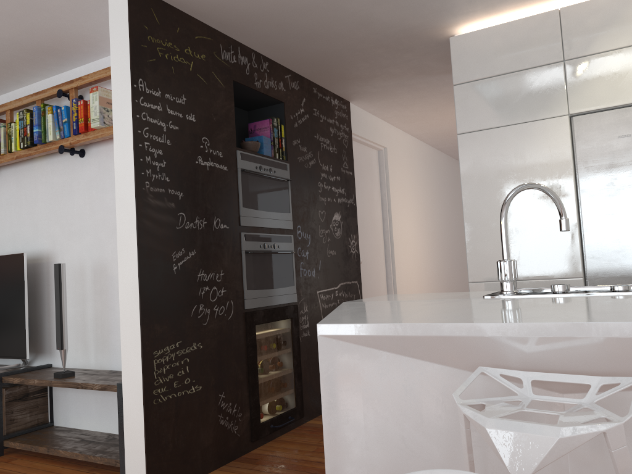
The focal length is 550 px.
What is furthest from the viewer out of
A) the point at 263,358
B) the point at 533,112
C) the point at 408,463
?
the point at 263,358

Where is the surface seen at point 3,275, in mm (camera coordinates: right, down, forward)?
(-2139, 264, 3744)

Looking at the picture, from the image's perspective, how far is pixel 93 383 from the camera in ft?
9.96

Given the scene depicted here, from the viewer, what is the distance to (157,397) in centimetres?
263

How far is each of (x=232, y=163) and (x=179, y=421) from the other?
4.87ft

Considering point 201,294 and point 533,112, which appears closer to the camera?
point 201,294

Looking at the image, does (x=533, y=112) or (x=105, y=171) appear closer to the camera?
(x=533, y=112)

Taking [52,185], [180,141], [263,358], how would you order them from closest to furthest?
[180,141] → [263,358] → [52,185]

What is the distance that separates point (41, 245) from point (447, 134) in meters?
4.38

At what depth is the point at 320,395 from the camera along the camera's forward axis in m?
3.95

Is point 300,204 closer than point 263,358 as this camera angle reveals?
No

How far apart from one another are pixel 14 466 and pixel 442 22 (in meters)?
3.68

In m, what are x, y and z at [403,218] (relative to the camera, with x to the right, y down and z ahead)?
(0.92, -0.19, 5.76)

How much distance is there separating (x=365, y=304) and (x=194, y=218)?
131 centimetres

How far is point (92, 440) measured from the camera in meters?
3.30

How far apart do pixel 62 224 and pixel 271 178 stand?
4.86ft

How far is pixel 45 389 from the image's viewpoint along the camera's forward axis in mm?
3766

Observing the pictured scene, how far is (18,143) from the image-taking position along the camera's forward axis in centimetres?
374

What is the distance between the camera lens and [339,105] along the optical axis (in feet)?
15.2

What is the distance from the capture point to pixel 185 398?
2.79 m

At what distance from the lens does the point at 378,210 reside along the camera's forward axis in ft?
17.8

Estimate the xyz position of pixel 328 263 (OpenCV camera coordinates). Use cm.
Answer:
(9, 20, 423)

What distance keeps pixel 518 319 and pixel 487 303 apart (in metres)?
0.33
